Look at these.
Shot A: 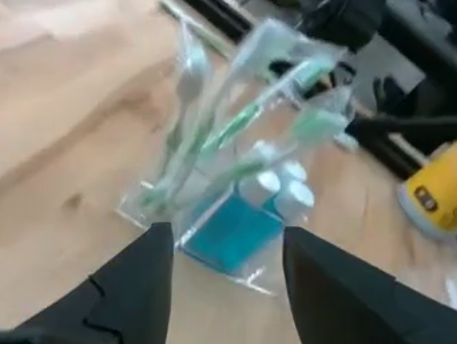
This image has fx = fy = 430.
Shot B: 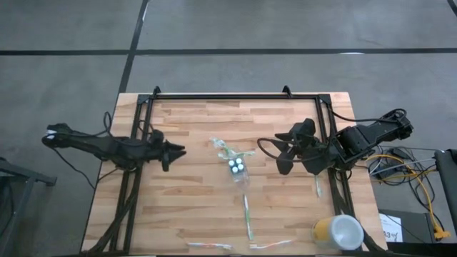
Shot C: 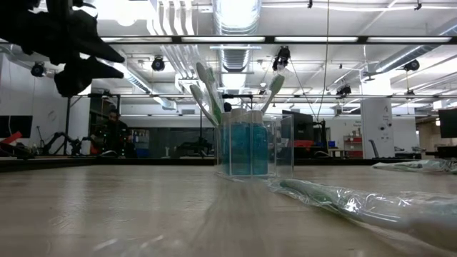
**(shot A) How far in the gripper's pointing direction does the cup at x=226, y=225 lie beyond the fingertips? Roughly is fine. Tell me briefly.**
The gripper's remaining advance to be level with the cup at x=226, y=225 is 17 centimetres.

